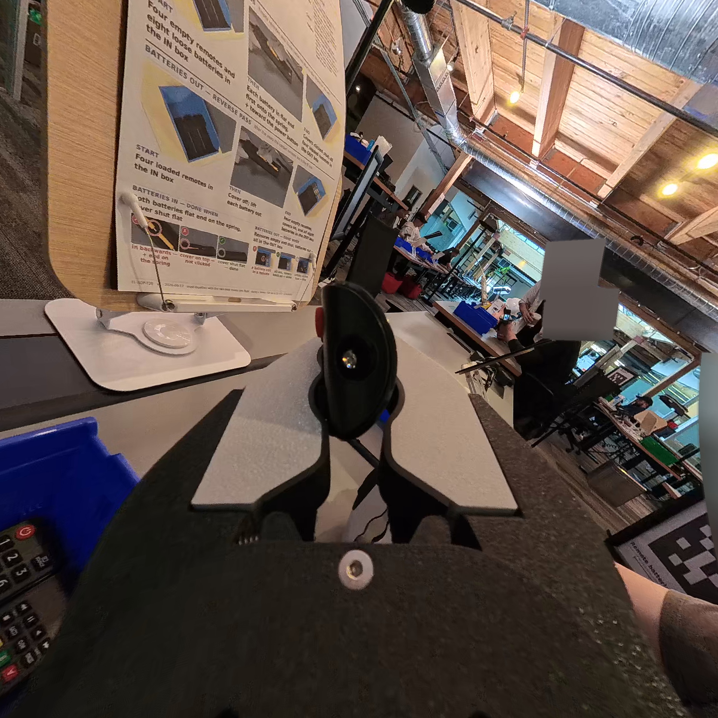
camera-to-surface at (677, 62) minus camera-to-surface at (324, 430)? 1.657 m
Can you tell if the surface at (625, 0) is closer to the camera than the surface at (324, 448)? nope
At what distance from the camera does the surface at (243, 139) appear? 0.303 m
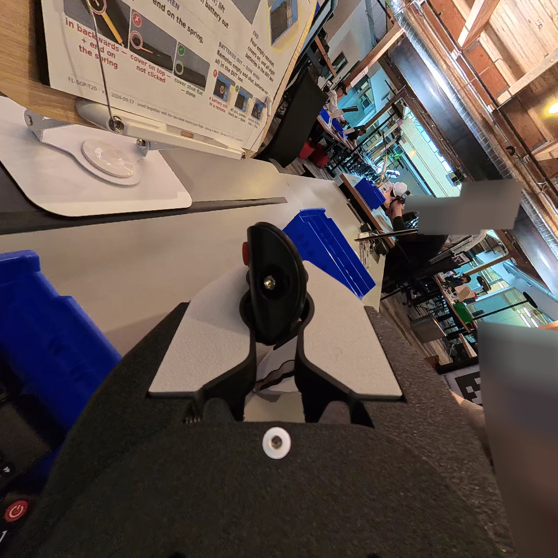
camera-to-surface at (26, 474) minus camera-to-surface at (384, 407)? 0.097 m
Can you tell if the surface at (15, 459) is closer to the camera than the surface at (377, 254)? yep
At what distance from the camera does the surface at (11, 291) appear? 0.145 m
